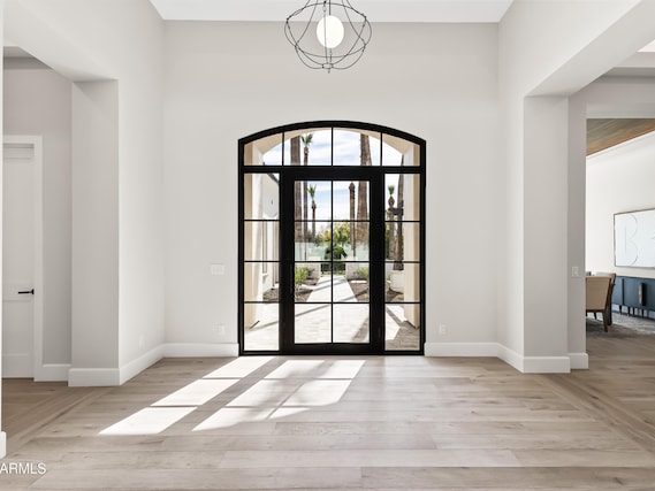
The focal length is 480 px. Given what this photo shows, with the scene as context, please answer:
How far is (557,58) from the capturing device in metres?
3.93

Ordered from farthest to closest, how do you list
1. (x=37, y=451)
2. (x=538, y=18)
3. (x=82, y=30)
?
(x=538, y=18), (x=82, y=30), (x=37, y=451)

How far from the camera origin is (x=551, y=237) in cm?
465

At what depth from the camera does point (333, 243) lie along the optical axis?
5394 millimetres

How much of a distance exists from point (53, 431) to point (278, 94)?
386cm

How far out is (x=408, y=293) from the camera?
543 cm

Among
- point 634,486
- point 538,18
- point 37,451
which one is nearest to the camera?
point 634,486

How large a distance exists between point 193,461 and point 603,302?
6.78 meters

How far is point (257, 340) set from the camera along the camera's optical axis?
5413mm

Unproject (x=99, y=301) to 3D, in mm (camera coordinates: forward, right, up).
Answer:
(4185, -1993, -494)

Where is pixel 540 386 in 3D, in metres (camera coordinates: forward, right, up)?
(4.15, 1.86, -1.24)

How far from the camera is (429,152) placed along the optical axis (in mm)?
5326

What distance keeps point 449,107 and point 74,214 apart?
13.0 ft

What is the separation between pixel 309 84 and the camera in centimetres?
534

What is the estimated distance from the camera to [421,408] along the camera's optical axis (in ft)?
11.8

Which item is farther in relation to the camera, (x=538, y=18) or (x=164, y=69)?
(x=164, y=69)

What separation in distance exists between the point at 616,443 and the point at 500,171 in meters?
3.08

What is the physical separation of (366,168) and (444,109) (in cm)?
109

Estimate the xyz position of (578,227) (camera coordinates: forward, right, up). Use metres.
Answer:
(4.85, 2.57, 0.19)

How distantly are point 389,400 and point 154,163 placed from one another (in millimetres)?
3398

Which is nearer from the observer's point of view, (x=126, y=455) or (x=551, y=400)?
(x=126, y=455)

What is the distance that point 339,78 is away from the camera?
534 cm

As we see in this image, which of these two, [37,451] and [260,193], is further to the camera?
[260,193]
